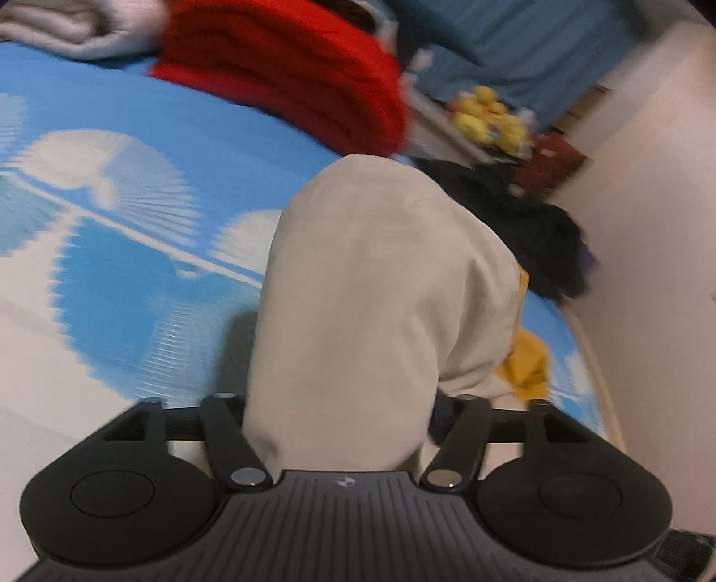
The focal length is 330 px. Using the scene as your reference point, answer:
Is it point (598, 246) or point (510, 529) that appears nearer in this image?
point (510, 529)

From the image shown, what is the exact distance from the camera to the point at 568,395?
25.82 inches

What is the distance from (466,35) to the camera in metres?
0.578

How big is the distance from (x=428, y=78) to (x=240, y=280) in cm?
175.2

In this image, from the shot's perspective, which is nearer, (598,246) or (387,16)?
(387,16)

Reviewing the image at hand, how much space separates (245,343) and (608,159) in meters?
1.700

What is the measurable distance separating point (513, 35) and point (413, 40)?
1.298 meters

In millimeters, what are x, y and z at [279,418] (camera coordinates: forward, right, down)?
(97, -22, 37)

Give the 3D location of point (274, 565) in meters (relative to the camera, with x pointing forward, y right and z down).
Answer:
(0.037, -0.011, 0.040)

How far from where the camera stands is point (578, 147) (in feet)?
3.966

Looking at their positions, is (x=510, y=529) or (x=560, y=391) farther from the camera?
(x=560, y=391)

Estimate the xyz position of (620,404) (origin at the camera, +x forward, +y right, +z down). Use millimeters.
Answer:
(983, 1123, 434)

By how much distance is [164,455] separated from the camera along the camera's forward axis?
0.061 metres

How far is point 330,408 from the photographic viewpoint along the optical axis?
9.8 cm

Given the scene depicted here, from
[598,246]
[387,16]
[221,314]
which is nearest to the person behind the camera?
[221,314]

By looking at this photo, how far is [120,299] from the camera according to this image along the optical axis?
0.228 m

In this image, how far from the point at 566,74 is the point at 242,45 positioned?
6.533 feet

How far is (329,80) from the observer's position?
535 mm

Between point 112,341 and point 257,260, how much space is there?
18.1 centimetres

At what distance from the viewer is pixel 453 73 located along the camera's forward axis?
4.787 feet

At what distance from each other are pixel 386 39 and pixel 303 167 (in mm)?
457

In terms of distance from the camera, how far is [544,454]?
6.2 centimetres

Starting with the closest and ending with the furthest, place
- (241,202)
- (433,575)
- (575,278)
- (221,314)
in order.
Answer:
(433,575) → (221,314) → (241,202) → (575,278)
